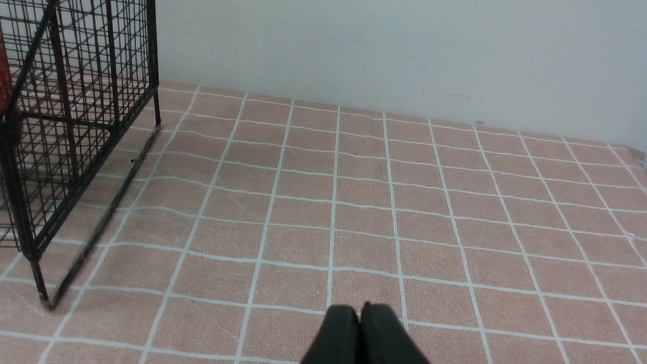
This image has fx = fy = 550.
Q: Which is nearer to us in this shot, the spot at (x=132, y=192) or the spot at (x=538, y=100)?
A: the spot at (x=132, y=192)
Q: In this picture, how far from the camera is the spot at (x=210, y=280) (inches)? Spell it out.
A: fourteen inches
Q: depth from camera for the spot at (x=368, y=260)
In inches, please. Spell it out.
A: fifteen inches
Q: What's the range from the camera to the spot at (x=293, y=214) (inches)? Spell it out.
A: sixteen inches
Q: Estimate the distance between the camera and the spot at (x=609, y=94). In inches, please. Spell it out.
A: twenty-three inches
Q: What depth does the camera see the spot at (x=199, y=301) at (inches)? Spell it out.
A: thirteen inches
